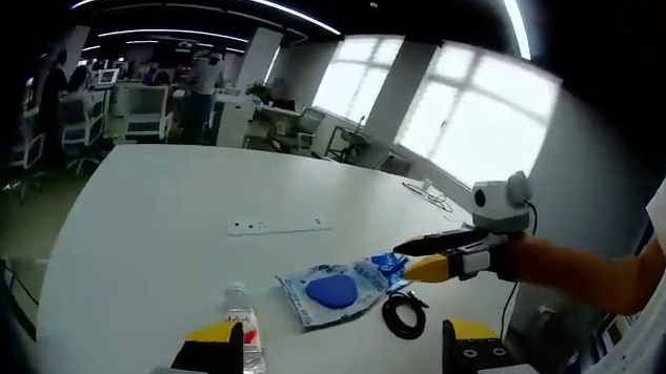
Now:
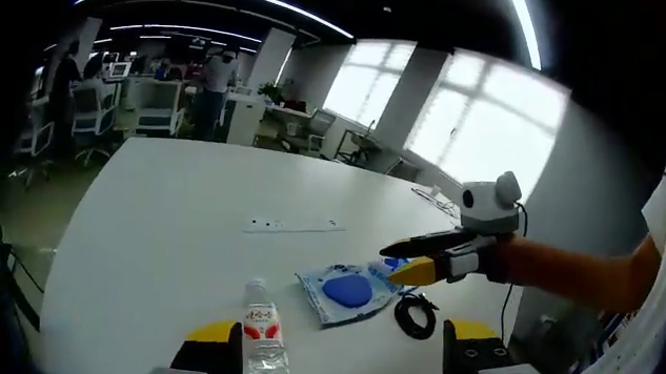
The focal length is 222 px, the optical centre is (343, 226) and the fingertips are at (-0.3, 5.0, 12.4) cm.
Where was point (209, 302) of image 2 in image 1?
[192, 307]
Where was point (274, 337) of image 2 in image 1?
[251, 343]
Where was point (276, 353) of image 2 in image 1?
[253, 359]
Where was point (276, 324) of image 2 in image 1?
[254, 329]
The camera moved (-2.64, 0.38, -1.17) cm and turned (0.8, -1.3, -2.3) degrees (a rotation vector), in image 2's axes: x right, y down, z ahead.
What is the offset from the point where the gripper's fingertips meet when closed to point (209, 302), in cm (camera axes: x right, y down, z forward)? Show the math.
Match in image 1: (192, 307)
Lens distortion: too large to triangulate
Depth by eye ≈ 27.8 cm
Right of the camera ≈ -20.2 cm
Down from the camera ≈ 11.5 cm
From the fingertips = (right, down, depth) - fingertips = (-20.2, 11.5, 27.8) - (-0.3, 5.0, 12.4) = (-19.9, 6.5, 15.4) cm
Between the fingers? no
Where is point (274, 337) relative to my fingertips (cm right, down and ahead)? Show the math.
Match in image 1: (251, 343)
Lens distortion: too large to triangulate
Depth by eye ≈ 23.0 cm
Right of the camera ≈ -8.2 cm
Down from the camera ≈ 13.2 cm
From the fingertips = (right, down, depth) - fingertips = (-8.2, 13.2, 23.0) - (-0.3, 5.0, 12.4) = (-7.9, 8.2, 10.6) cm
Between the fingers? no
